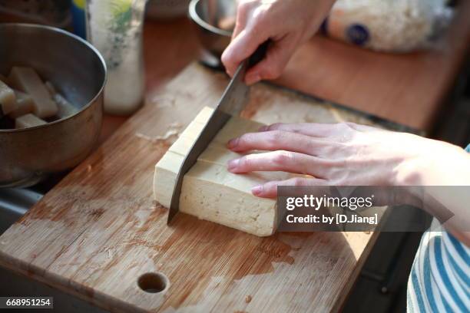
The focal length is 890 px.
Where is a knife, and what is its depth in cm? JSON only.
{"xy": [217, 121], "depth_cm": 84.3}
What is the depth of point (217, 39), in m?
0.978
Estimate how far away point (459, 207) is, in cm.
72.0
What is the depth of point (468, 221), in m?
0.714
